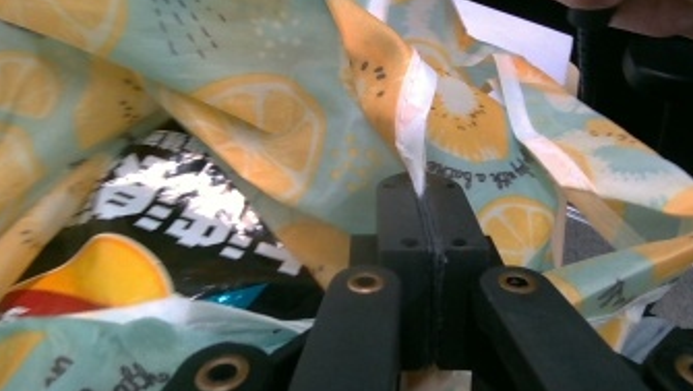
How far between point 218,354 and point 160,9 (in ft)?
0.45

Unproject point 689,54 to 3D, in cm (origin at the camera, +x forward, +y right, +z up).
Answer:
(33.2, 27.0, 11.1)

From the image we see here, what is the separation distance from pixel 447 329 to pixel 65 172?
0.16 metres

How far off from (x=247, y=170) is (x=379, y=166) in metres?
0.05

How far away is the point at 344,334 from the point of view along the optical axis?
0.06 meters

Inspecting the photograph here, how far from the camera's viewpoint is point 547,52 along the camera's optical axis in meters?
0.43

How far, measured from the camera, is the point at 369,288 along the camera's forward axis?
2.82 inches

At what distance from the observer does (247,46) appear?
162 mm

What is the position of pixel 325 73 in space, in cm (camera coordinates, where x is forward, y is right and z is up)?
(15.5, -0.7, 4.2)

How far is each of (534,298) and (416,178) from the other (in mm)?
49

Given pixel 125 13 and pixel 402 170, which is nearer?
pixel 402 170

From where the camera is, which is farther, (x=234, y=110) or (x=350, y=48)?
(x=234, y=110)

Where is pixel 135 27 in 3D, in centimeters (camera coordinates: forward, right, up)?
(16.0, -7.4, 5.9)

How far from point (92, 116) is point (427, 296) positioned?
6.25 inches

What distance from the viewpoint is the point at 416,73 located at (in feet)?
0.43

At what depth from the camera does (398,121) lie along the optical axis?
0.12m

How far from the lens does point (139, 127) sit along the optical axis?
0.623ft

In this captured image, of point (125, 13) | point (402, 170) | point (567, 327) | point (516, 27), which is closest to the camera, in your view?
point (567, 327)

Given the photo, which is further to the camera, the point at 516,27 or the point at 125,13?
the point at 516,27

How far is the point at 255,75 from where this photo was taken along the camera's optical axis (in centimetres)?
16.3

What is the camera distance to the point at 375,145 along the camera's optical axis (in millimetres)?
138

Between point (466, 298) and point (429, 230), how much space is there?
0.049 feet

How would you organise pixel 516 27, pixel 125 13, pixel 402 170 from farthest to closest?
pixel 516 27, pixel 125 13, pixel 402 170
